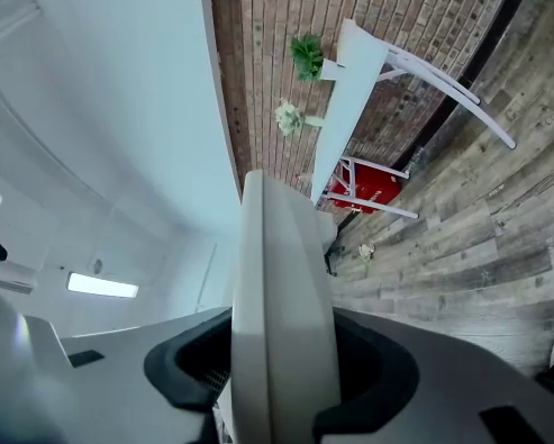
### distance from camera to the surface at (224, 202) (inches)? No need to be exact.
Looks like 84 inches.

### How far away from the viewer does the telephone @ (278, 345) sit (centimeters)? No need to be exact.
6 centimeters.

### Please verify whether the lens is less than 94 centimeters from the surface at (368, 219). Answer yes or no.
No

